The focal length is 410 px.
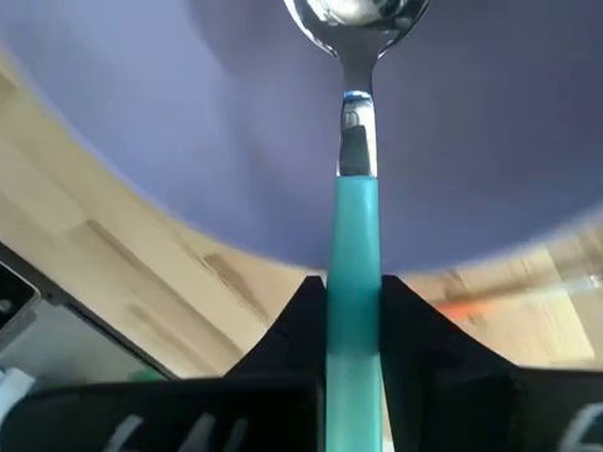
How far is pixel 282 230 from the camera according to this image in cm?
12.8

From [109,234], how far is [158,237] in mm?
35

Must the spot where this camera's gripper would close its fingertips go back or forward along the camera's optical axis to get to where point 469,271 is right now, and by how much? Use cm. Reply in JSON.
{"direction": "forward", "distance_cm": 10.1}

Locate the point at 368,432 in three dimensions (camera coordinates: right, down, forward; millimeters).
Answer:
(14, 42, 83)

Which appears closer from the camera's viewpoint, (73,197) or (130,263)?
(73,197)

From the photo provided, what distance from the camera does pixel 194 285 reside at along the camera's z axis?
276 mm

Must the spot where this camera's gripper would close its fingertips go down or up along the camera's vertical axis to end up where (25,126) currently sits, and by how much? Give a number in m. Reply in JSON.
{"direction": "up", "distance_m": 0.072}

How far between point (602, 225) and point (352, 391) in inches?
6.32

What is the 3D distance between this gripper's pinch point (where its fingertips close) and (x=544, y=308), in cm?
16.2

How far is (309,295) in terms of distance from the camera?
0.307ft

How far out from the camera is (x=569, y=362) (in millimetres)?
238

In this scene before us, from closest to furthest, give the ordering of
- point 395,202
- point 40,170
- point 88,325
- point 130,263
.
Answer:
1. point 395,202
2. point 40,170
3. point 130,263
4. point 88,325

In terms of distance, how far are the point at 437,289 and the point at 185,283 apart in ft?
0.533

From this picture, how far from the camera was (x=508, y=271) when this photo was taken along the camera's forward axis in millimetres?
205

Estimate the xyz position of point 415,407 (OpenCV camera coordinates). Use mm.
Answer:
(20, 32, 71)

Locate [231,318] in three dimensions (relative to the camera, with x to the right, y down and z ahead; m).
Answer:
(-0.049, 0.065, 0.289)

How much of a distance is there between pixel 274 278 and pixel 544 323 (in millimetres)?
157

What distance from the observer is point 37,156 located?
0.234 metres

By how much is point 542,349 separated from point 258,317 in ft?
0.585

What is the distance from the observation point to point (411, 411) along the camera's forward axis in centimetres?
7.2

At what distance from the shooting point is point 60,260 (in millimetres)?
293

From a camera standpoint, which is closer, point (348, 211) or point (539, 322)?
point (348, 211)

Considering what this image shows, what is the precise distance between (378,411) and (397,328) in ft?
0.064

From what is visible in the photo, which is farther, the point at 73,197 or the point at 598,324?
the point at 73,197

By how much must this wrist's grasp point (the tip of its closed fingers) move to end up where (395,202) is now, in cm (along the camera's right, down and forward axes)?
(1.6, -2.6, 2.0)

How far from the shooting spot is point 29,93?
0.207 meters

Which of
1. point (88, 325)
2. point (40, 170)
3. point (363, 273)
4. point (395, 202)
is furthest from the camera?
point (88, 325)
